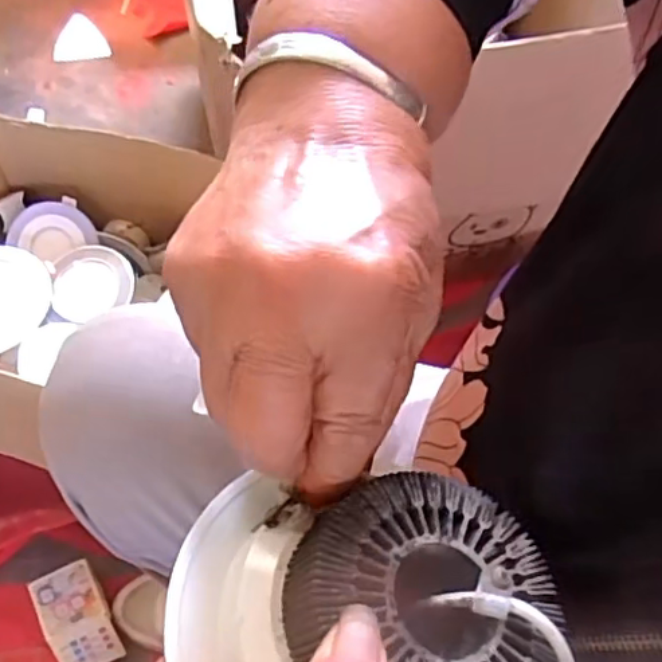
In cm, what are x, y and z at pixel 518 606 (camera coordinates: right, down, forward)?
(5.2, 7.7, 20.9)

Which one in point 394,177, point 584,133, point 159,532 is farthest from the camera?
point 584,133

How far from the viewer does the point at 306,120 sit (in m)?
0.221

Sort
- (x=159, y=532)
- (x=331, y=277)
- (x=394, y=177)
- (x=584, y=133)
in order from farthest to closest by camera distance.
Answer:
1. (x=584, y=133)
2. (x=159, y=532)
3. (x=394, y=177)
4. (x=331, y=277)

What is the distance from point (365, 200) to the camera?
199 millimetres

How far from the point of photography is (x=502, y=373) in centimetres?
29.0

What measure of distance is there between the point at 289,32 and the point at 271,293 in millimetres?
89

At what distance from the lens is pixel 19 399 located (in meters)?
0.635

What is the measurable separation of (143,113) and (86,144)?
1.406 ft

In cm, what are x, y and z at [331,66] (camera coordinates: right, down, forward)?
(-0.1, -7.4, 22.6)

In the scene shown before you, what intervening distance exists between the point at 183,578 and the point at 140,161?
630 mm

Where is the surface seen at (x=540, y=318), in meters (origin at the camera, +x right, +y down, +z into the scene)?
(0.075, -0.003, 0.284)

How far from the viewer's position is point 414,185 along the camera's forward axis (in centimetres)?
21.2

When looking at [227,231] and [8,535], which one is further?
[8,535]

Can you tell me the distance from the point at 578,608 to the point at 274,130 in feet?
0.552

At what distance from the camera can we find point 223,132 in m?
0.795

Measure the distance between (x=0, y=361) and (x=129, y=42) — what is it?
0.746m

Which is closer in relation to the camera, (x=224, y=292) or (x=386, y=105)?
(x=224, y=292)

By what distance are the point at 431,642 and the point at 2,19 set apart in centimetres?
136.9

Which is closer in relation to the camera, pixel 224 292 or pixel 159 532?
pixel 224 292

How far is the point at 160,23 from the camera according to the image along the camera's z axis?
4.210 ft

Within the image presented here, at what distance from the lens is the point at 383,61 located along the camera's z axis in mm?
230

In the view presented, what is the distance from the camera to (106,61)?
1.242m
